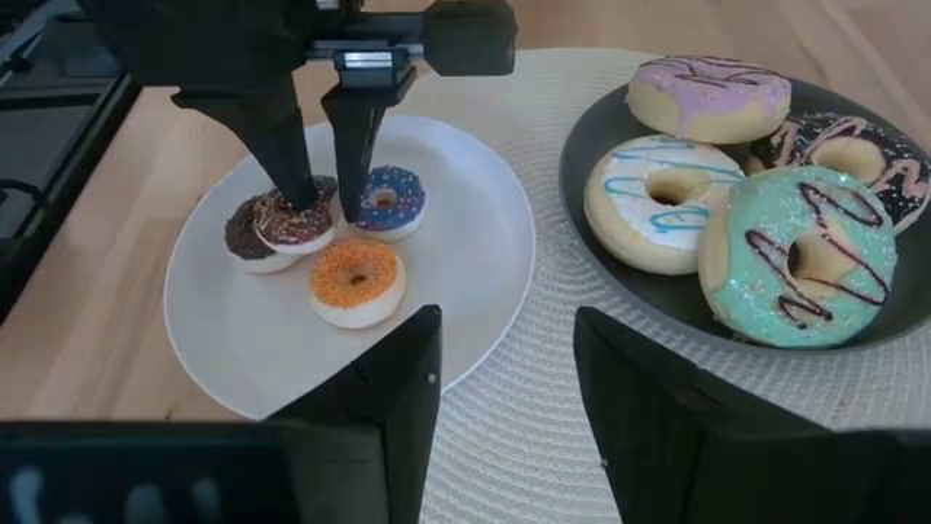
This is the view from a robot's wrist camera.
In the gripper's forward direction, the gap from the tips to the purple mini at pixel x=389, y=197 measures 166 mm.
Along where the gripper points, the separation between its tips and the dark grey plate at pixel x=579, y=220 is 146 mm.
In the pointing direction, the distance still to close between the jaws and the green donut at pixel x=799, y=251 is 103 mm.
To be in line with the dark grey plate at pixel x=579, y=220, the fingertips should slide 50 mm right.
